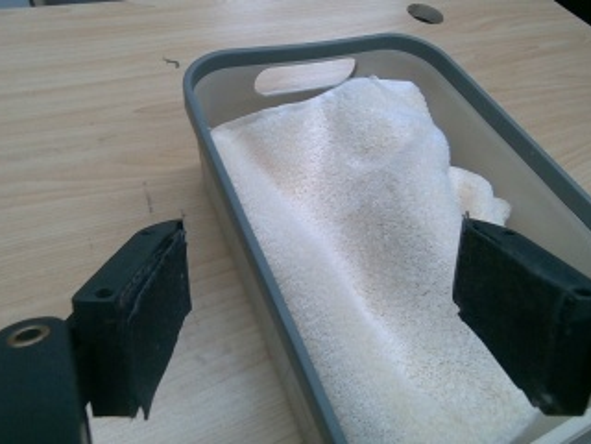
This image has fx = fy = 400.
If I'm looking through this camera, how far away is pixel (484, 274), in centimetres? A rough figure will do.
9 cm.
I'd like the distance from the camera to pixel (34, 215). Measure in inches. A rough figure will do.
10 in.
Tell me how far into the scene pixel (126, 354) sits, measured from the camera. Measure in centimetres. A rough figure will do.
7 cm.
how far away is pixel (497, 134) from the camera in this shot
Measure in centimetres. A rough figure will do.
27 cm.
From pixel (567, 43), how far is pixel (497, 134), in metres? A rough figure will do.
0.40 m.
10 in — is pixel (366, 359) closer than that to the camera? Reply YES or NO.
YES.
